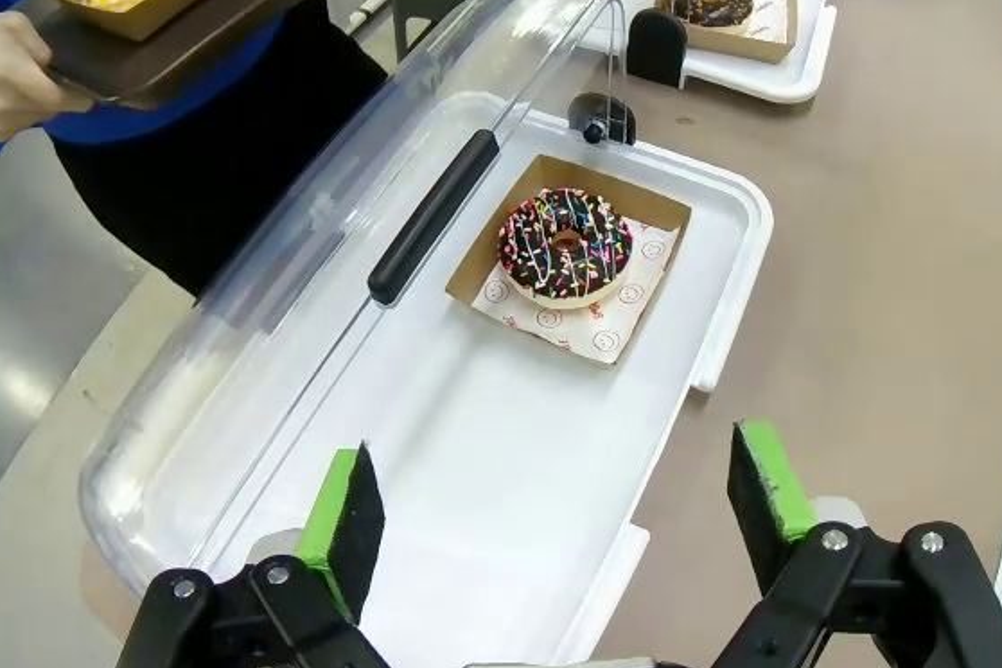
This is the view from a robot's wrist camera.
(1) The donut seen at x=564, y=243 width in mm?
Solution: roughly 92 mm
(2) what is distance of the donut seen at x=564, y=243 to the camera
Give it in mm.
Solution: roughly 448 mm
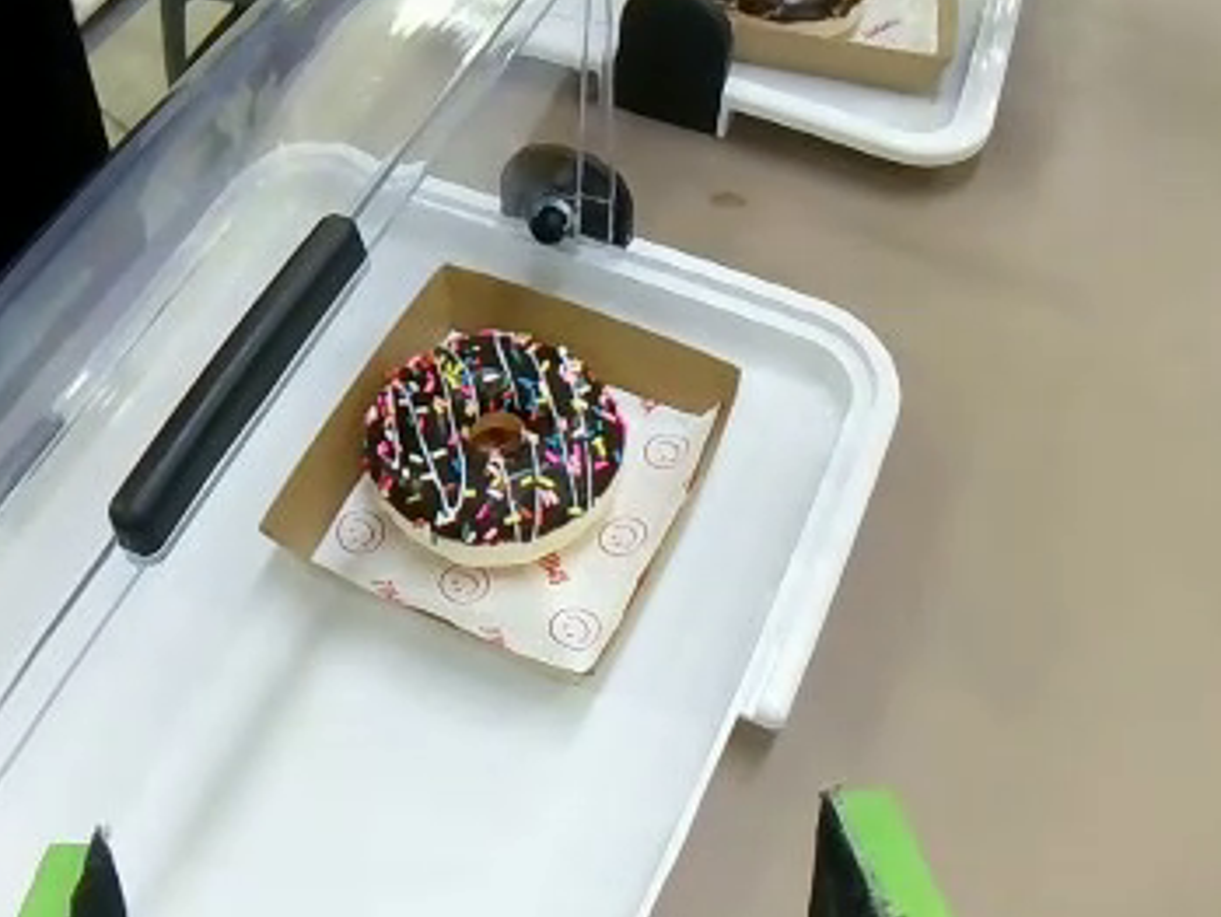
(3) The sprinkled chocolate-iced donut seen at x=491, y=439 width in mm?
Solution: roughly 91 mm
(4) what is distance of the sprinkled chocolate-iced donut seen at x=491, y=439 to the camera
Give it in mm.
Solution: roughly 447 mm
